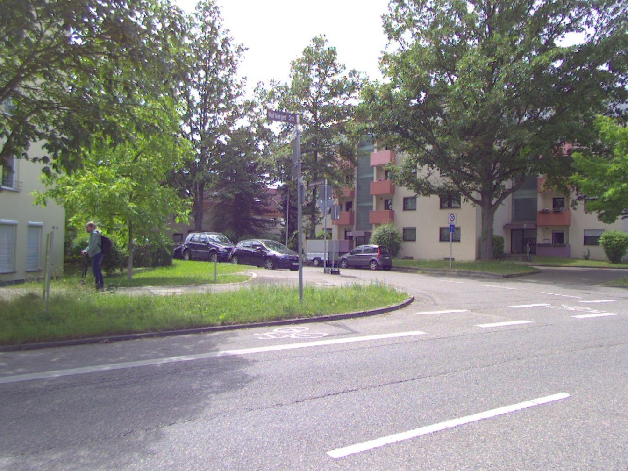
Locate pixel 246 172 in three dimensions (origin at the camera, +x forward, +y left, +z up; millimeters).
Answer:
(45697, 6785, 6064)

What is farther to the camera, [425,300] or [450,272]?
[450,272]

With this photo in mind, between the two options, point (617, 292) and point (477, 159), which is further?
point (477, 159)

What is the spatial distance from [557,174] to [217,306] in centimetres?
2826

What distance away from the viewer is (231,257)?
2307 cm

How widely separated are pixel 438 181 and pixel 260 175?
17.5m

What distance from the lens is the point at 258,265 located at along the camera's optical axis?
20.7 m

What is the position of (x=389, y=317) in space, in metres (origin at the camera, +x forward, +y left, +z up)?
(9.56, -1.54, -1.61)

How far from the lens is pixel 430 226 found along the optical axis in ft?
134

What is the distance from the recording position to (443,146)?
28069mm

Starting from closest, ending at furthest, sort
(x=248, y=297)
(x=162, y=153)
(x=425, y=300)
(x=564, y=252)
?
(x=248, y=297)
(x=425, y=300)
(x=162, y=153)
(x=564, y=252)

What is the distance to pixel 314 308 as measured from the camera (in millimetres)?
9490

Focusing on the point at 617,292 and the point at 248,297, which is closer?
the point at 248,297

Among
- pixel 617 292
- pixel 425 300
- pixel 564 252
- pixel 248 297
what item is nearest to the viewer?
pixel 248 297

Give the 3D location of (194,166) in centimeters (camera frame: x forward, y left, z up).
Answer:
(3627, 956, 534)

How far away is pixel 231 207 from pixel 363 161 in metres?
15.3

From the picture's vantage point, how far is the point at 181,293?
973cm

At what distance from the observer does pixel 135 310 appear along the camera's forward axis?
810 cm

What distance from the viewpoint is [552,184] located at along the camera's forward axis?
3383 cm

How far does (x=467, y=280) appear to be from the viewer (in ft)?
59.8

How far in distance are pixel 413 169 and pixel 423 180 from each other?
8749 mm

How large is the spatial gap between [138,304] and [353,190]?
3969 centimetres

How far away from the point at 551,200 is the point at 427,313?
35.6m
